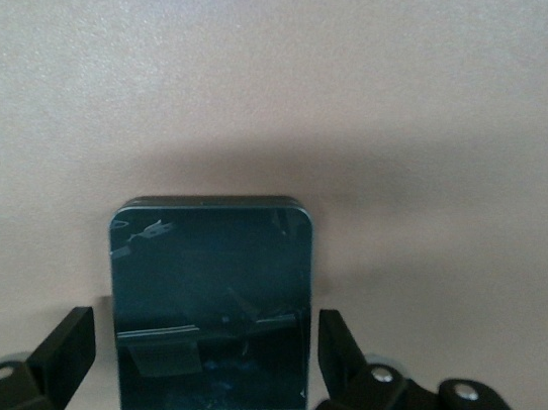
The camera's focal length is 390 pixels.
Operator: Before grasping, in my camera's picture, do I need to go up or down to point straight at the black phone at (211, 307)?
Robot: up
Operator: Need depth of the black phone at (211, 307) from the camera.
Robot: ~5.5 inches
